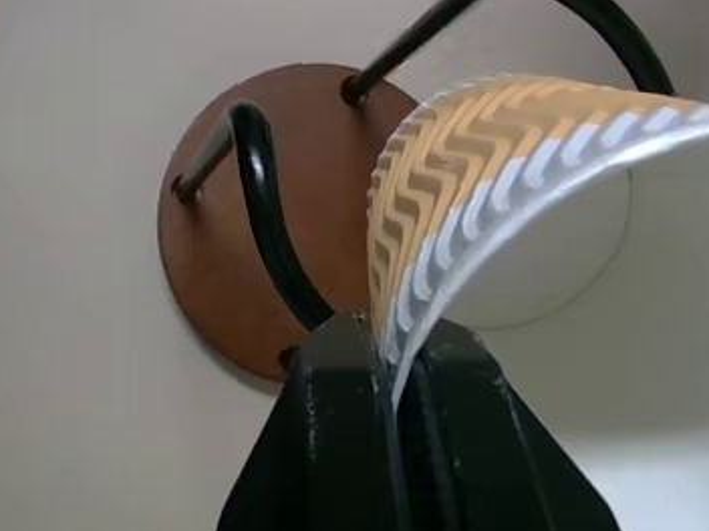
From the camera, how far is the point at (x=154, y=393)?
9.6 in

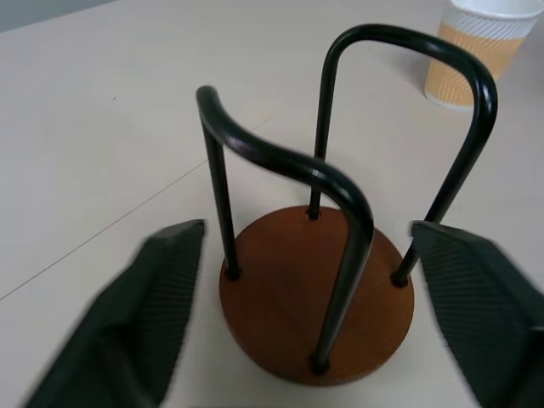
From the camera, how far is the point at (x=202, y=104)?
3.3 in

